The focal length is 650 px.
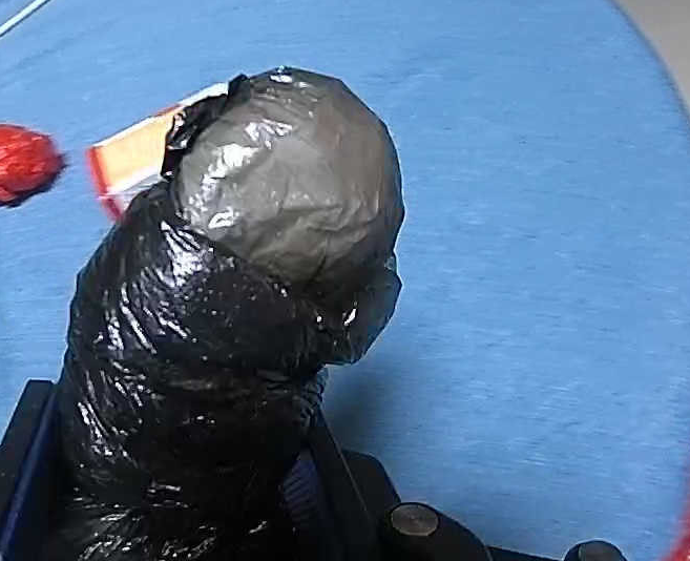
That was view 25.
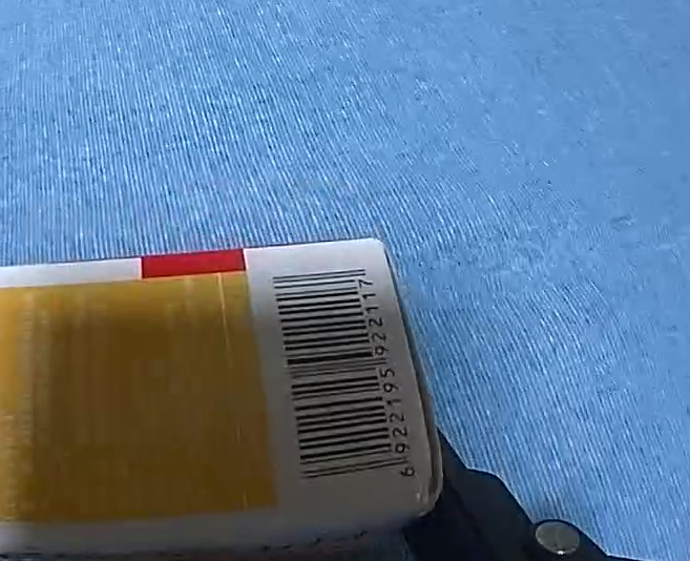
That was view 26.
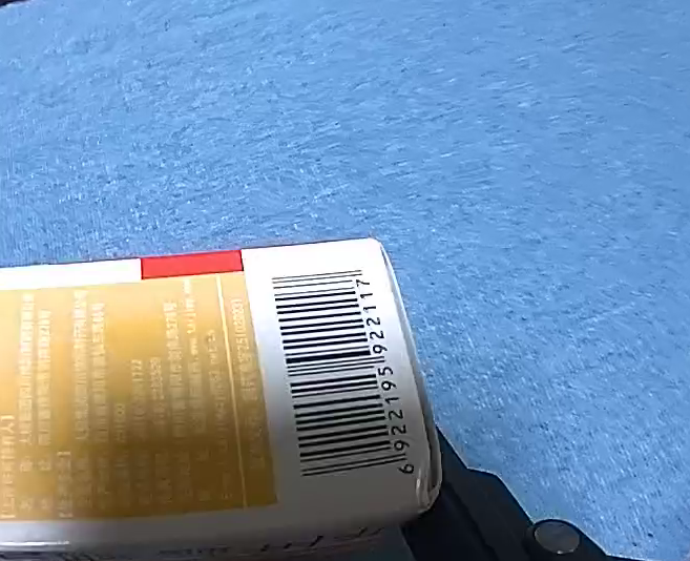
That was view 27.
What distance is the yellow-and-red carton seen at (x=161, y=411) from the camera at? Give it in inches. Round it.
3 inches

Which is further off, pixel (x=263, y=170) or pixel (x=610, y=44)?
pixel (x=610, y=44)

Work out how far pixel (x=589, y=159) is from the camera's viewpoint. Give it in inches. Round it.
9 inches

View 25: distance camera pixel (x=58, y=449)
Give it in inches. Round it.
4 inches

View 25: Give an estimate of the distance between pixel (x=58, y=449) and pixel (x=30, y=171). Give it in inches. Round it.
13 inches

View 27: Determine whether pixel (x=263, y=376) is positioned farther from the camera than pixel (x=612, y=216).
no

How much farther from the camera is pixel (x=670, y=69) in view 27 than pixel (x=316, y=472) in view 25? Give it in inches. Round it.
6 inches

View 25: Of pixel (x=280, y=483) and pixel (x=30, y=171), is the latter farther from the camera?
yes

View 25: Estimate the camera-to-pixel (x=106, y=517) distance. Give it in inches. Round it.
4 inches

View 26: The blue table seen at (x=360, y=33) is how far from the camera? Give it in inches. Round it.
8 inches

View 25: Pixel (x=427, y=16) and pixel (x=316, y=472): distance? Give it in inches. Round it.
15 inches

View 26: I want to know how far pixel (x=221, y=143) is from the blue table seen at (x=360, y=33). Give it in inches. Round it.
3 inches

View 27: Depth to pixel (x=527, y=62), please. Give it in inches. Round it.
10 inches

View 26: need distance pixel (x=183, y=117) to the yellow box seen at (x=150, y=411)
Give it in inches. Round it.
5 inches

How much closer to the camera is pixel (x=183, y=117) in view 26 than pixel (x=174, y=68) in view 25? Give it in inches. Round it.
10 inches

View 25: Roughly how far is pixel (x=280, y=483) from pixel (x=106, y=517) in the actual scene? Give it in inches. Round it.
1 inch

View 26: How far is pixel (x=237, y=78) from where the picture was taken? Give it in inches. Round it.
7 inches

